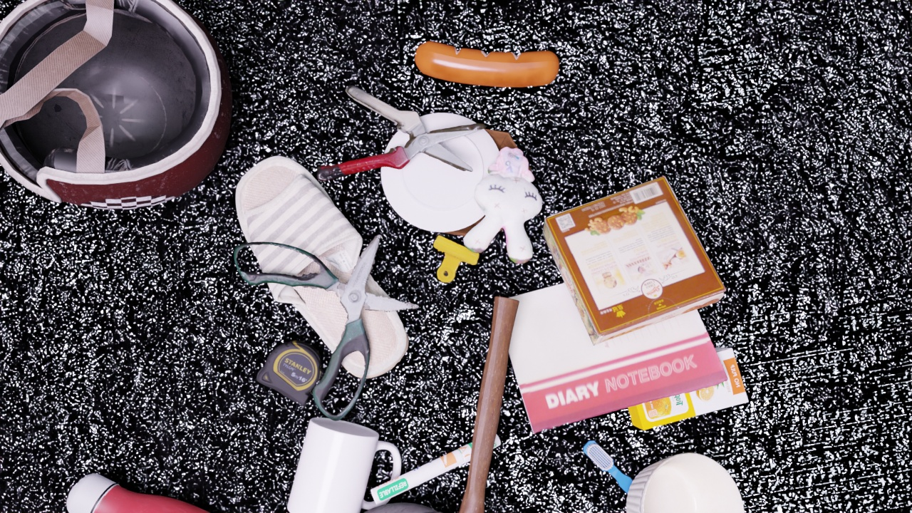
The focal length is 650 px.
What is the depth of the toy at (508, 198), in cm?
70.1
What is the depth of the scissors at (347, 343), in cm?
68.5
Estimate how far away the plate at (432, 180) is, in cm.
71.8
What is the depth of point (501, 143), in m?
0.726
